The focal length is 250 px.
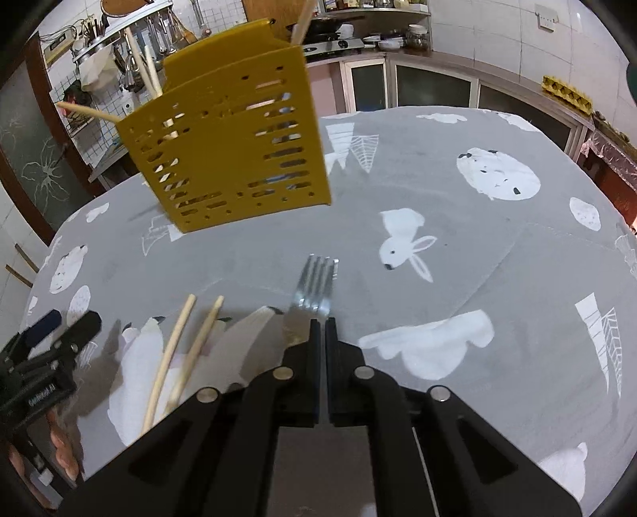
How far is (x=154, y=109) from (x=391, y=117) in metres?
0.285

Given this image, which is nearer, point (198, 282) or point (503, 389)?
point (503, 389)

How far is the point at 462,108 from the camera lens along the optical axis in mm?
297

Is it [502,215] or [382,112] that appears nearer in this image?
[502,215]

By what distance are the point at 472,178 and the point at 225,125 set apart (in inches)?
8.66

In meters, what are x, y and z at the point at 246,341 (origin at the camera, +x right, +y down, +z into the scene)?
(-0.044, 0.049, 0.140)

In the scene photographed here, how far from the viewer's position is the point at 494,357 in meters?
0.106

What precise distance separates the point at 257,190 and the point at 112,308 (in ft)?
0.605

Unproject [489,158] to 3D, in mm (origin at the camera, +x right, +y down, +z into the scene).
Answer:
(194, -116, 211)

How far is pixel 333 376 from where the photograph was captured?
0.259 ft

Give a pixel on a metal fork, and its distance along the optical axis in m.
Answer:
[317, 284], 0.156 m

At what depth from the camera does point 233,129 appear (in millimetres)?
146

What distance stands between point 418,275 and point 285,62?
0.524 ft

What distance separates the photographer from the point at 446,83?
32.65 inches

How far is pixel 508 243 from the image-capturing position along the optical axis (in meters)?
0.148

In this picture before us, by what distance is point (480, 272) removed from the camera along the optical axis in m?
0.140

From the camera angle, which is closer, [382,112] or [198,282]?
[198,282]

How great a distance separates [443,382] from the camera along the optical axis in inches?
4.21
